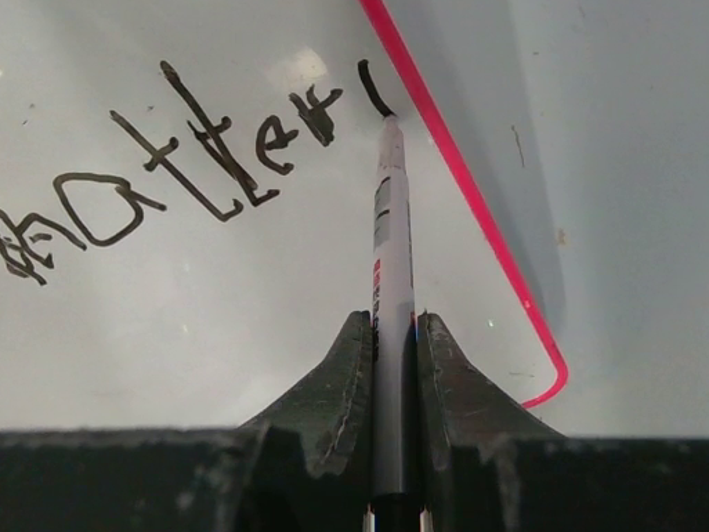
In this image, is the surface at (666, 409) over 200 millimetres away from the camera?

Yes.

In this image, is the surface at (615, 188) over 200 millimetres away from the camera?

Yes.

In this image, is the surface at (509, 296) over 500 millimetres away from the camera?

No.

